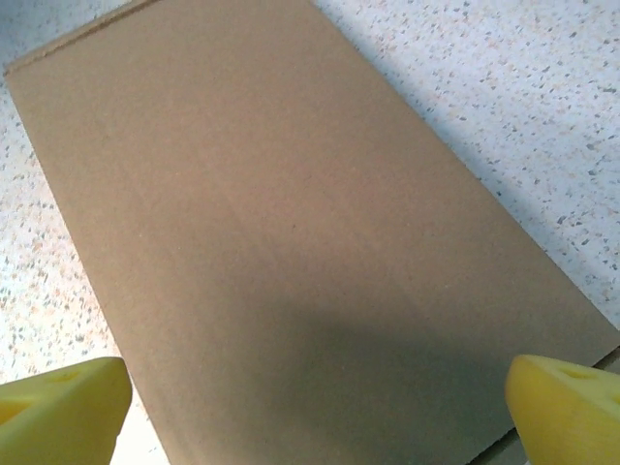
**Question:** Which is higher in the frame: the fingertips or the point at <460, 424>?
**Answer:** The fingertips.

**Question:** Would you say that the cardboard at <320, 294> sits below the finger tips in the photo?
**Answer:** No.

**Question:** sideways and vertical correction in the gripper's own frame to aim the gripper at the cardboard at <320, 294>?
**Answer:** 2 mm right and 28 mm down.

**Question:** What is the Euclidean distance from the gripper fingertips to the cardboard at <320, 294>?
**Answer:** 80 mm.

